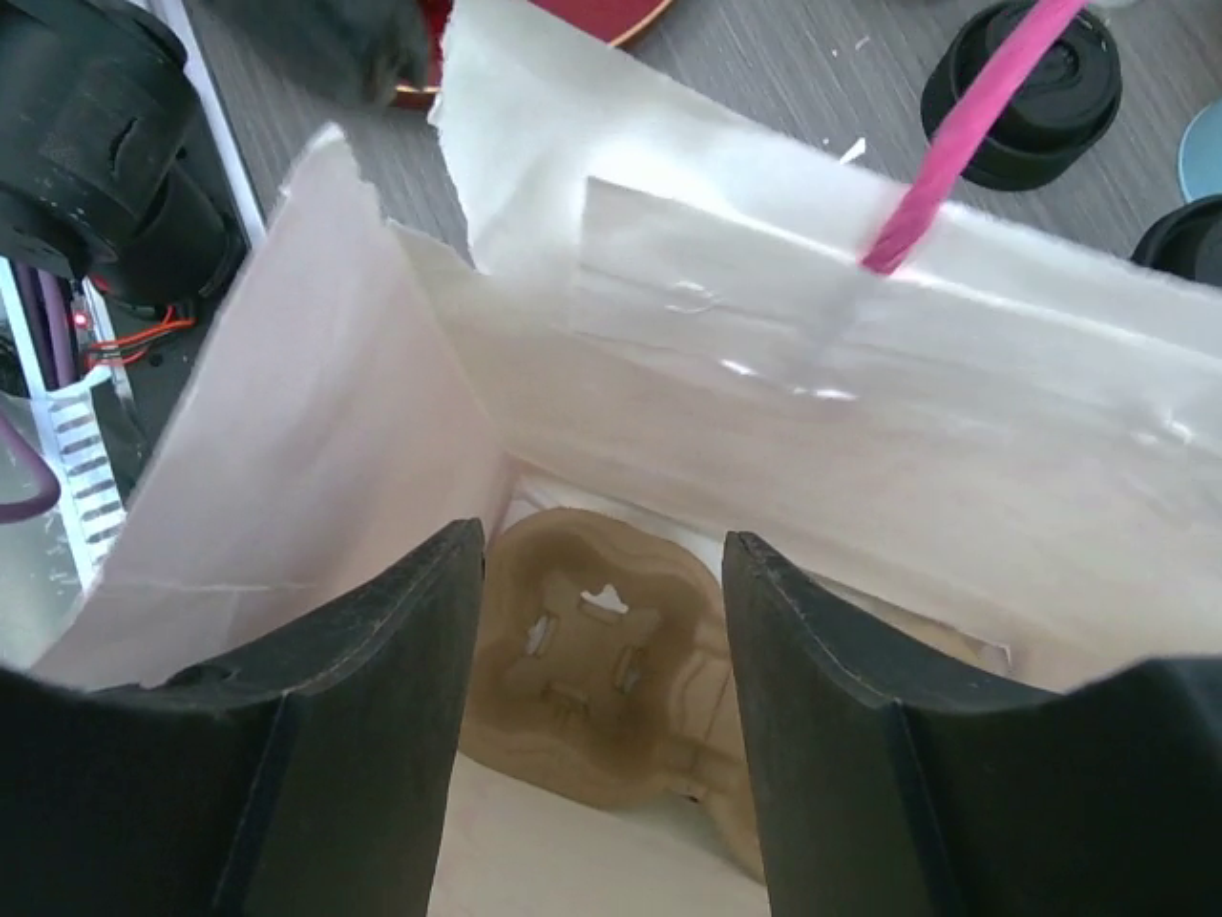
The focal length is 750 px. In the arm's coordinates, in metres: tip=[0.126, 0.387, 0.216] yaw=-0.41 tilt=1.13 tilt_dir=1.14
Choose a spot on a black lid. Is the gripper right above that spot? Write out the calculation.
Black lid: pixel (1066, 104)
Spot straight below the gripper: (590, 605)
Error right in the picture ≈ 0.226 m
Error up in the picture ≈ 0.237 m
Picture right, in the arm's axes = (cos(yaw), sin(yaw)) = (cos(-0.41), sin(-0.41)) = (0.917, -0.399)
Picture up, in the arm's axes = (-sin(yaw), cos(yaw)) = (0.399, 0.917)
Move = error right × picture right + error up × picture up = 0.226 × (0.917, -0.399) + 0.237 × (0.399, 0.917) = (0.302, 0.127) m
Goal = tip + move = (0.126, 0.387) + (0.302, 0.127) = (0.428, 0.514) m
Distance to move = √(0.302² + 0.127²) = 0.328 m
Lined up (within 0.02 m)? 0.328 ≥ 0.02, so no
